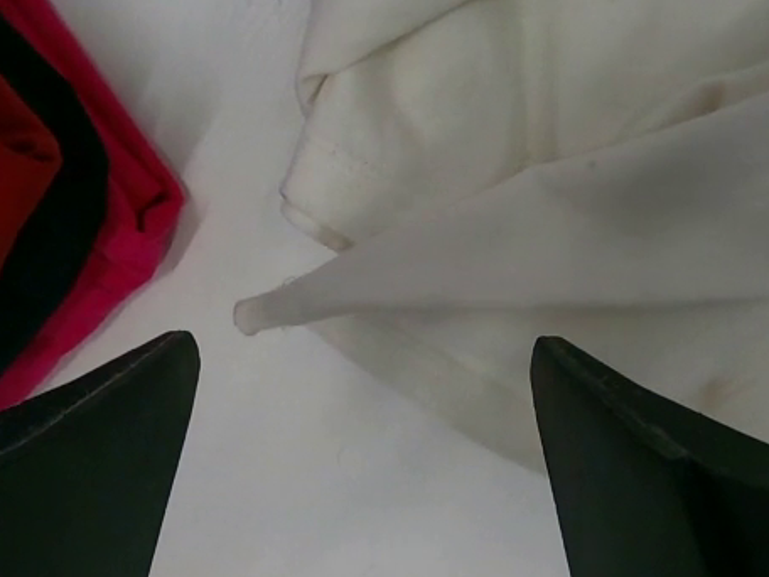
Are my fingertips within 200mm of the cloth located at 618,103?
Yes

